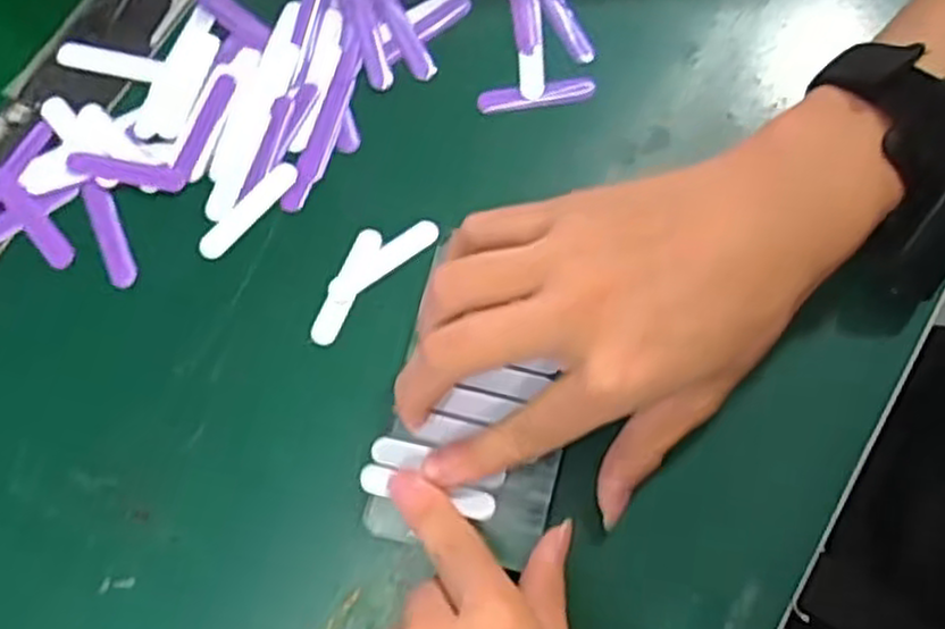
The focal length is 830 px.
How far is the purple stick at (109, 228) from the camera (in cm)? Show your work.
Edges: (91, 181), (128, 288)
Actual size: about 4.7 cm
Size in pixels = sqrt((128 - 91)^2 + (288 - 181)^2) = 113 px
Depth = focal length * actual size / size in pixels = 830 * 4.7 / 113 = 34.5 cm
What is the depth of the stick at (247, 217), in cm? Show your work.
Edges: (201, 256), (294, 166)
Actual size: about 5.5 cm
Size in pixels = sqrt((294 - 201)^2 + (256 - 166)^2) = 129 px
Depth = focal length * actual size / size in pixels = 830 * 5.5 / 129 = 35.4 cm
